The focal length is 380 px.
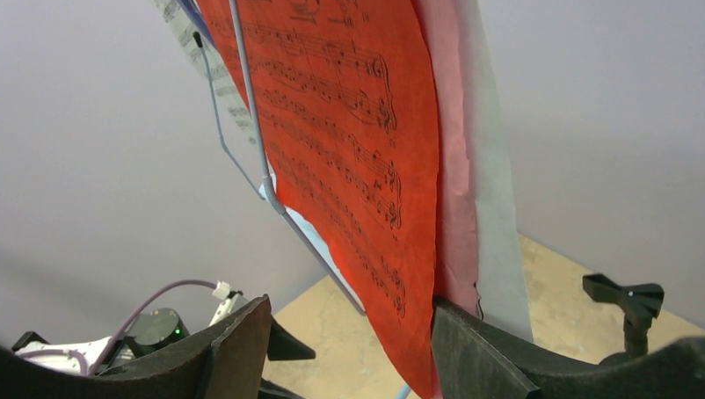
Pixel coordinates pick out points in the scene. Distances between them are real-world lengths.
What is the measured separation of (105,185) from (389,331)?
0.79 metres

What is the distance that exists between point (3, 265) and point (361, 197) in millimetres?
908

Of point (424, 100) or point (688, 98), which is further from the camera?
point (688, 98)

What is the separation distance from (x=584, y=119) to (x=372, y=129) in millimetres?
546

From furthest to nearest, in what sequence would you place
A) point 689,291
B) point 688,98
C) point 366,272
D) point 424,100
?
1. point 689,291
2. point 688,98
3. point 366,272
4. point 424,100

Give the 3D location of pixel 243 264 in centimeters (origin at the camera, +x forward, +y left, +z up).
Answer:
(94.7, 27.3, -16.1)

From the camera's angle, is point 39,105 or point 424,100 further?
point 39,105

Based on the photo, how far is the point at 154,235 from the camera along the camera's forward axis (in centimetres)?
83.7

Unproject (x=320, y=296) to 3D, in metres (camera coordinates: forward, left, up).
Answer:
(0.984, 0.083, -0.252)

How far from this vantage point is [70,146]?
0.72m

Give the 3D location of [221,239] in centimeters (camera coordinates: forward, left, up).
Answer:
(90.3, 31.0, -9.5)

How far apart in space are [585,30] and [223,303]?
0.58m

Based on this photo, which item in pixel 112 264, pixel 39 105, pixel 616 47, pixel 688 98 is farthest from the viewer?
pixel 112 264

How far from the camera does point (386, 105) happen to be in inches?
4.43

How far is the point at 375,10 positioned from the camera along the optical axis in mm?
99

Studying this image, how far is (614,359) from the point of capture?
553mm

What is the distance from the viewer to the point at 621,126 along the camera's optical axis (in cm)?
50.3

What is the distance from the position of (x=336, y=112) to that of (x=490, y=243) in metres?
0.08

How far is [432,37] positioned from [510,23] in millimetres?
582

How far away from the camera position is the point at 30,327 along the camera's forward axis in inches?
31.10

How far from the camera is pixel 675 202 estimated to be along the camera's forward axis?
49.2 centimetres

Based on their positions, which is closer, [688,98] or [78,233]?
[688,98]

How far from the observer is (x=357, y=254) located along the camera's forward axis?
0.611 feet
